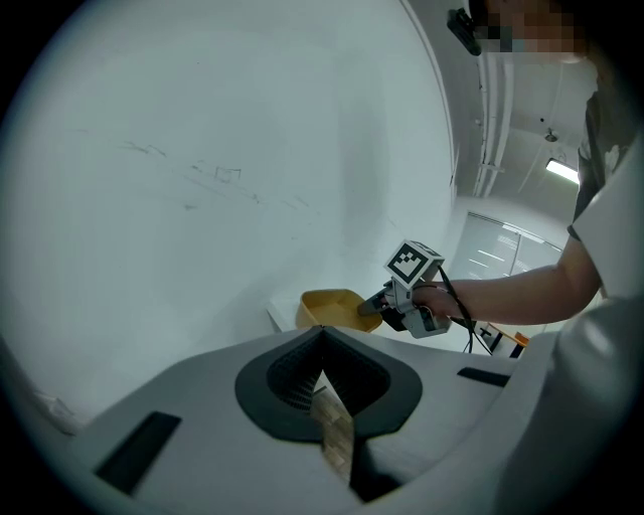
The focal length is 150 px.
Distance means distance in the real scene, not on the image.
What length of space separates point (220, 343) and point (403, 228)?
0.79 meters

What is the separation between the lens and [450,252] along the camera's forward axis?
8.431ft

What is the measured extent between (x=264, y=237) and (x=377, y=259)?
465 millimetres

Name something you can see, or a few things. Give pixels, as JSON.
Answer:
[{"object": "container", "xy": [331, 308]}]

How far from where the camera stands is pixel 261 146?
18.4 centimetres

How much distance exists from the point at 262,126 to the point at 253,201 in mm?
115

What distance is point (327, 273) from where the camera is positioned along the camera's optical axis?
15.40 inches

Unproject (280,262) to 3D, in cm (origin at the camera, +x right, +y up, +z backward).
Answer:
(-8.2, -1.0, -28.1)

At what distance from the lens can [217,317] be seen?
0.738 feet

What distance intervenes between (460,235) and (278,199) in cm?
367.0

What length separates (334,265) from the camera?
40.0cm

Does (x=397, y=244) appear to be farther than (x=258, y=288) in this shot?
Yes

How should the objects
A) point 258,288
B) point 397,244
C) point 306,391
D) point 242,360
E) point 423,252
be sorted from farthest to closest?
point 397,244 → point 258,288 → point 423,252 → point 306,391 → point 242,360

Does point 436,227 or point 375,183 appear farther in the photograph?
point 436,227

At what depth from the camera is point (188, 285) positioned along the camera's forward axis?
0.18 meters

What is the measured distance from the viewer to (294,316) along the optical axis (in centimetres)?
28.5

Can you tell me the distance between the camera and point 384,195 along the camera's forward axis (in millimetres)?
460

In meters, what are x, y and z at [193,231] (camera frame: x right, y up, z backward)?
(-0.174, 0.034, -0.166)
